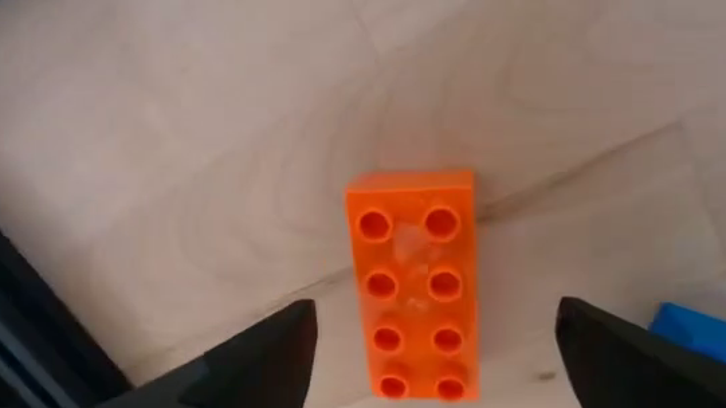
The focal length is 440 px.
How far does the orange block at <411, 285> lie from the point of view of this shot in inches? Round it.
5 inches
